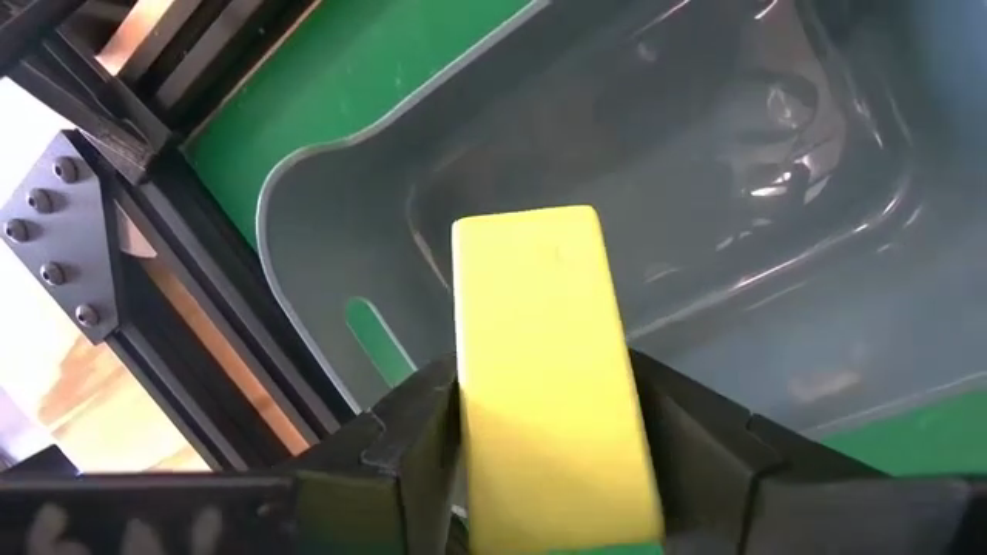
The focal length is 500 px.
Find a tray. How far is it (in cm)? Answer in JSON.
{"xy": [696, 232], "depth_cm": 15.5}
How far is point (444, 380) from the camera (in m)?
0.09
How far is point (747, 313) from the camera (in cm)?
15.4
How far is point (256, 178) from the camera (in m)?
0.20
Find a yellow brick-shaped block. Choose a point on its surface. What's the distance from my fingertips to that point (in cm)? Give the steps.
Where the fingertips would meet: pixel (544, 368), depth ≈ 11.0 cm
Yellow brick-shaped block: pixel (548, 363), depth ≈ 8.6 cm
Ahead = object depth − fingertip depth = 8.6 − 11.0 = -2.4 cm
Right of the fingertips ≈ -0.1 cm
Down from the fingertips ≈ -0.5 cm
Total distance = √(ahead² + right² + down²) = √((-2.4)² + (-0.1)² + (-0.5)²) = 2.5 cm
